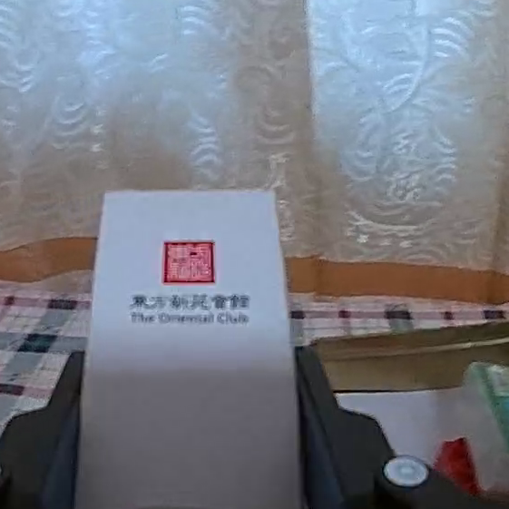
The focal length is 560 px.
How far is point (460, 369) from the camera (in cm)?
29.0
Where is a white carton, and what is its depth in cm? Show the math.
Position in the image: (190, 399)
Edge pixels: (84, 371), (294, 371)
Span in the image = 294 − 84 = 210 px
True span ≈ 4.0 cm
Distance from the camera = focal length × true span ÷ span in the image = 560 × 4.0 ÷ 210 = 10.7 cm
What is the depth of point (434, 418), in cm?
27.0
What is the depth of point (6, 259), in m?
0.436
